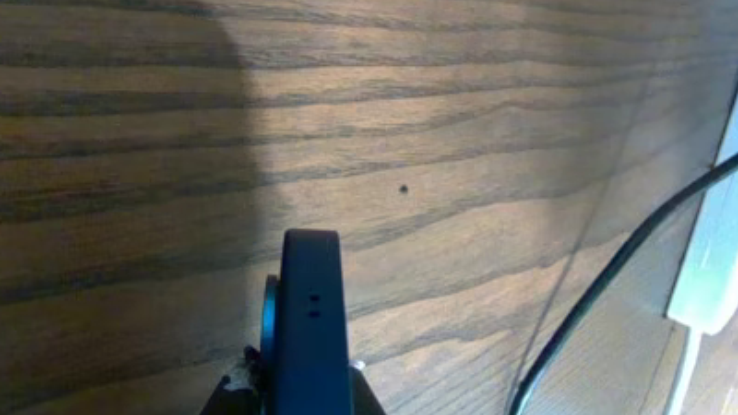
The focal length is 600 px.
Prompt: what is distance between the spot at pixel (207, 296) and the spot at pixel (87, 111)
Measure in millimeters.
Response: Roughly 40 mm in a straight line.

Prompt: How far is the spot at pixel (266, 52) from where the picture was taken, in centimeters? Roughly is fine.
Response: Its depth is about 9 cm.

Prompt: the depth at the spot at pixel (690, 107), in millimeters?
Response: Around 281 mm.

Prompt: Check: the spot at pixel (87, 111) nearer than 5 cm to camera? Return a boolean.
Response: false

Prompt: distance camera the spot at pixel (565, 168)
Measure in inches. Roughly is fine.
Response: 8 in, roughly.

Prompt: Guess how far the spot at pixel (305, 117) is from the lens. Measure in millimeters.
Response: Maybe 105 mm.

